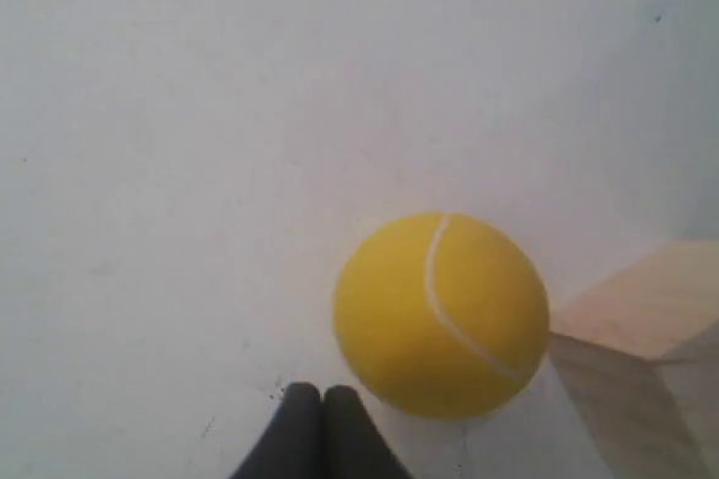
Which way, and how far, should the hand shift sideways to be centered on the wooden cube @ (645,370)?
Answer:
80 mm to the right
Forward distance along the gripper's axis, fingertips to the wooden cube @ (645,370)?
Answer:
approximately 30 mm
